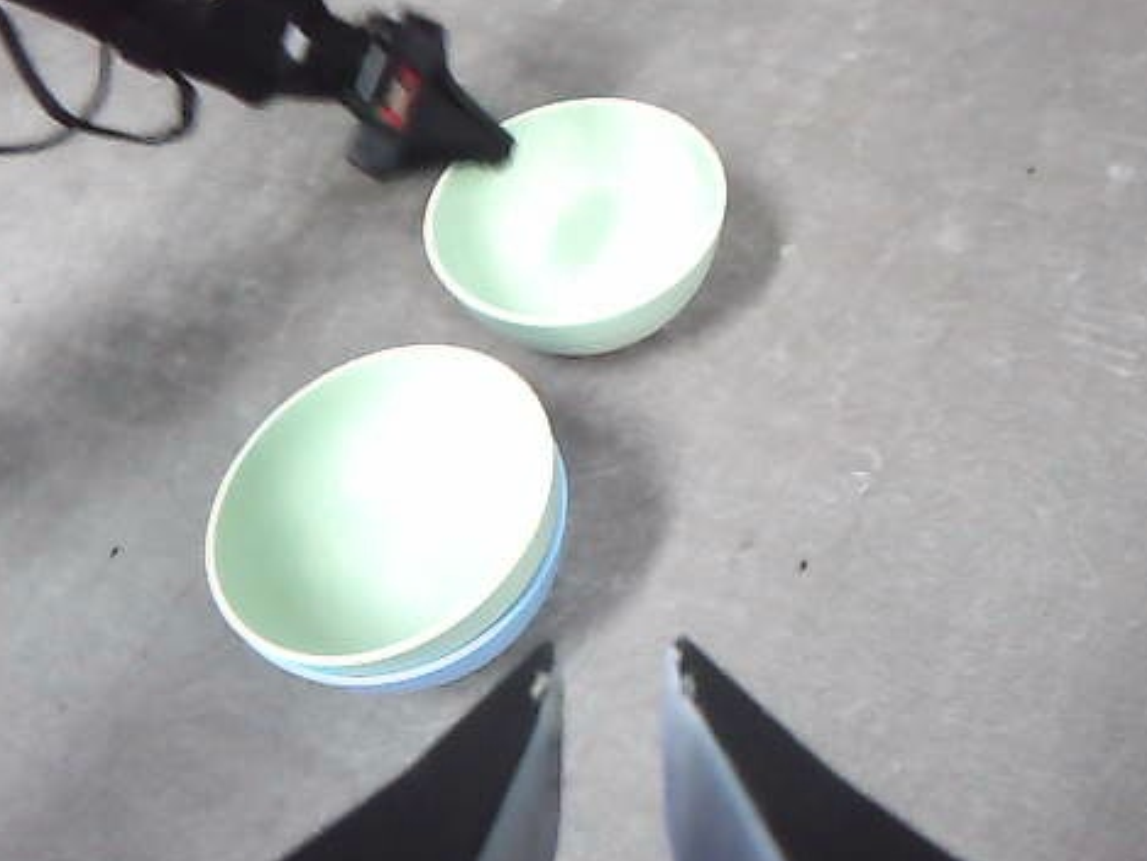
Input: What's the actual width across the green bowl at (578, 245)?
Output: 13.4 cm
